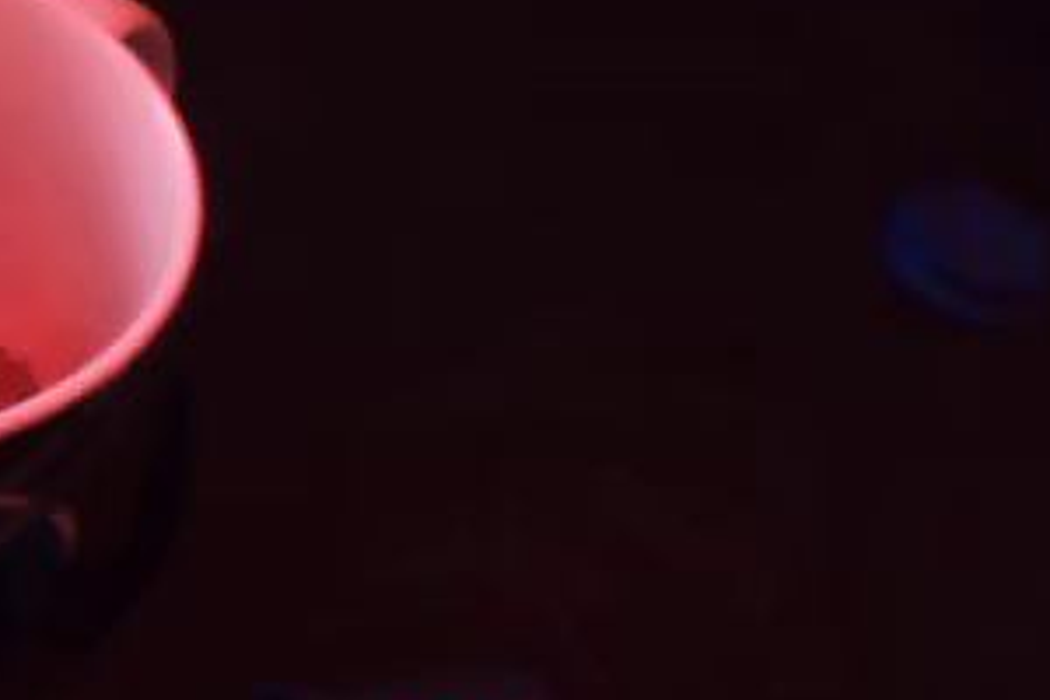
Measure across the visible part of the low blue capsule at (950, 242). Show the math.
Real span ≈ 3.6 cm
Edges: (887, 211), (1044, 289)
Span in pixels = sqrt((1044 - 887)^2 + (289 - 211)^2) = 175 px
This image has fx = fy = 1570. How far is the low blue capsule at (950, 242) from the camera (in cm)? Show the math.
Distance from the camera = focal length * real span / span in pixels = 1570 * 3.6 / 175 = 32.3 cm
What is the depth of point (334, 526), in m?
0.252
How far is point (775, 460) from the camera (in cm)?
28.3
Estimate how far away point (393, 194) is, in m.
0.297
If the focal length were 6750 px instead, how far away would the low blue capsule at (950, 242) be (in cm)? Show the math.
Distance from the camera = focal length * real span / span in pixels = 6750 * 3.6 / 175 = 138.9 cm
